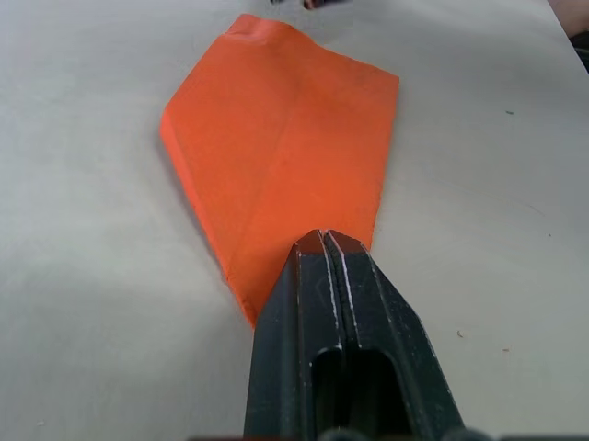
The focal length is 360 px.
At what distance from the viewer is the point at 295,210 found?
0.343 feet

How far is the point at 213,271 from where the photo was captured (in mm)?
94

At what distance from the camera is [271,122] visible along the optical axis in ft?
0.398

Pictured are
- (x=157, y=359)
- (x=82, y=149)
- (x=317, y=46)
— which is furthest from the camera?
(x=317, y=46)

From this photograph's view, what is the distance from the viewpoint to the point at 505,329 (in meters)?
0.100

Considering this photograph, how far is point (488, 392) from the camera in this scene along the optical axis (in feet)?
0.294

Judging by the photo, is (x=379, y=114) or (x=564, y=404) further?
(x=379, y=114)

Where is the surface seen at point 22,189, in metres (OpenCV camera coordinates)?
(-0.076, -0.008, 0.100)

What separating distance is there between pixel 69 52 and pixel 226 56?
5.9 cm

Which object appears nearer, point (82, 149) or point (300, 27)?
point (82, 149)

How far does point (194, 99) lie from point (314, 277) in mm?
81

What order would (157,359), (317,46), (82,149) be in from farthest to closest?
(317,46)
(82,149)
(157,359)

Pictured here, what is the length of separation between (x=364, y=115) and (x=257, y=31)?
63mm

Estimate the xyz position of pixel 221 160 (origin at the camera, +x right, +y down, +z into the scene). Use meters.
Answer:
(-0.022, -0.018, 0.107)

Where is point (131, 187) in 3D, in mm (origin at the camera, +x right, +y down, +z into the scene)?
(-48, -9, 106)

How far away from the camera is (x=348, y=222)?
10.8 cm

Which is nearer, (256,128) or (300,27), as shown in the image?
(256,128)

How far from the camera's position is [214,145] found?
0.110 m

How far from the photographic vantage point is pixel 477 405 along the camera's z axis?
0.287ft

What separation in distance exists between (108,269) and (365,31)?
0.545 ft

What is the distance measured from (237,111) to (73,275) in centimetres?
6.9

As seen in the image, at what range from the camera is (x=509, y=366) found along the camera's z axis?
94 millimetres

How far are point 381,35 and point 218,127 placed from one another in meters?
0.119
